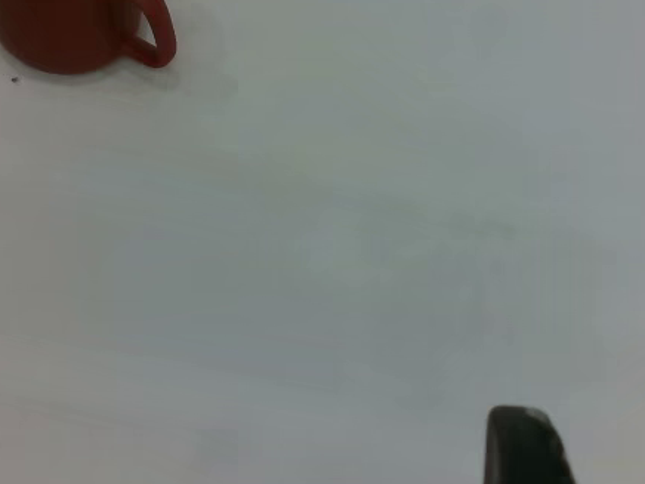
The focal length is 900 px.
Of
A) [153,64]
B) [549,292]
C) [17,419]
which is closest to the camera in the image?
[17,419]

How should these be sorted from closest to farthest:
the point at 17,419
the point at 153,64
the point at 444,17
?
the point at 17,419 < the point at 153,64 < the point at 444,17

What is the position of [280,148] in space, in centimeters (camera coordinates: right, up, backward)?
(-2.7, 5.9, -56.8)

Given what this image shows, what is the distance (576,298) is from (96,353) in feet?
0.908

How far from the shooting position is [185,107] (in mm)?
577

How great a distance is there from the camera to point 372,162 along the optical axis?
0.569m

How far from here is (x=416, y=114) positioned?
590 mm

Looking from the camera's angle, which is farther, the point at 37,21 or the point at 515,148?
the point at 515,148

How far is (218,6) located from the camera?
0.621m

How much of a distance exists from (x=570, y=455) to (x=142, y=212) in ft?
0.912

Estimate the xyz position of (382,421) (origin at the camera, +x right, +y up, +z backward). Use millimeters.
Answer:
(32, -96, -487)

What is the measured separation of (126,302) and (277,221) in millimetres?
101

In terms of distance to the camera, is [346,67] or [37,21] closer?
[37,21]

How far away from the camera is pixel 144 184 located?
54.7 centimetres

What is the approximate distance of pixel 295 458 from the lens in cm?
47.3

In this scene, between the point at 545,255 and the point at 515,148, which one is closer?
the point at 545,255

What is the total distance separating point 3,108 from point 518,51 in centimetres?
34.4

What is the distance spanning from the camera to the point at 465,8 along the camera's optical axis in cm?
64.0

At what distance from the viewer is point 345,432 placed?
48.2 centimetres

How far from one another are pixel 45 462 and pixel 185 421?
7.2 centimetres

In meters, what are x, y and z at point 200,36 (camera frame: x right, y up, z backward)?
(-0.083, 0.139, -0.607)

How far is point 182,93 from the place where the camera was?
582 mm

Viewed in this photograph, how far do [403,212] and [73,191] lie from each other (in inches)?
7.85
